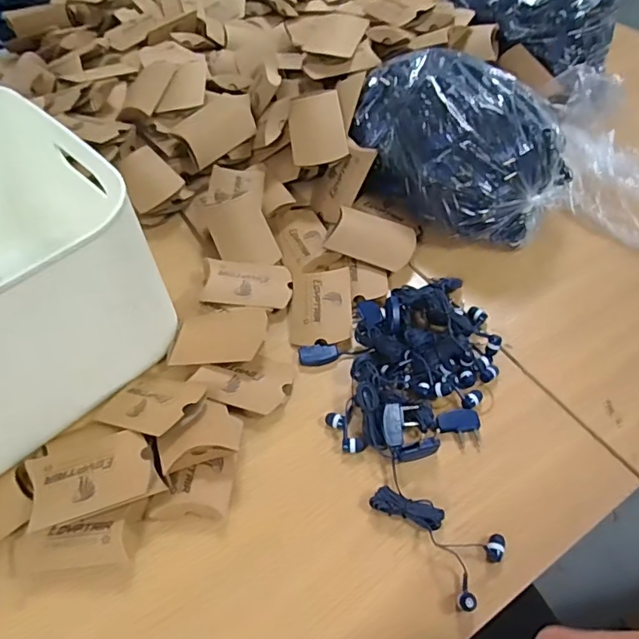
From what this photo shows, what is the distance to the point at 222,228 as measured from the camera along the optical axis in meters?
0.559

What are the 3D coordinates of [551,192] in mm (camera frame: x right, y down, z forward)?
(226, -122, 497)

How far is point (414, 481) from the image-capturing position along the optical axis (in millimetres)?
391

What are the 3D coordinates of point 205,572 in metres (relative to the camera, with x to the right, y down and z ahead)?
(-0.081, 0.182, 0.369)

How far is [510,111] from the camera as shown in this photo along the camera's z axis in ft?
1.573

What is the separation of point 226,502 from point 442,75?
45.1 centimetres

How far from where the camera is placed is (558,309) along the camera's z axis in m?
0.482

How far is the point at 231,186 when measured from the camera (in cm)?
58.6

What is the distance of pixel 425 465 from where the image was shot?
39.8 cm

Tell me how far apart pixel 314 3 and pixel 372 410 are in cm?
81.3

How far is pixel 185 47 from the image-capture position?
0.777m

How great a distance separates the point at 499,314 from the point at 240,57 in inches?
19.53

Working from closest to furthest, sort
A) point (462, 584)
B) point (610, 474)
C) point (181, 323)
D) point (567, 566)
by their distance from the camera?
point (462, 584) → point (610, 474) → point (181, 323) → point (567, 566)

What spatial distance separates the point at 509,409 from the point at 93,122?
1.844 feet

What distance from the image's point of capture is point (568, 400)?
425 mm

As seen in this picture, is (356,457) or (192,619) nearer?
(192,619)

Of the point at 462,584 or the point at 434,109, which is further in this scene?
the point at 434,109

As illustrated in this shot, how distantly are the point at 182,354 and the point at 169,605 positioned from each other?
0.657 feet

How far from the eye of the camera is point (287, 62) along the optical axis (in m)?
0.641

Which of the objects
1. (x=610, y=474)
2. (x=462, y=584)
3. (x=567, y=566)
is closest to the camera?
(x=462, y=584)

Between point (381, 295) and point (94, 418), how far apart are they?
275mm

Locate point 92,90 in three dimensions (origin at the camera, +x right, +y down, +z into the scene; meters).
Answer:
(-0.264, -0.267, 0.662)

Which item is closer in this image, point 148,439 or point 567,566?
point 148,439
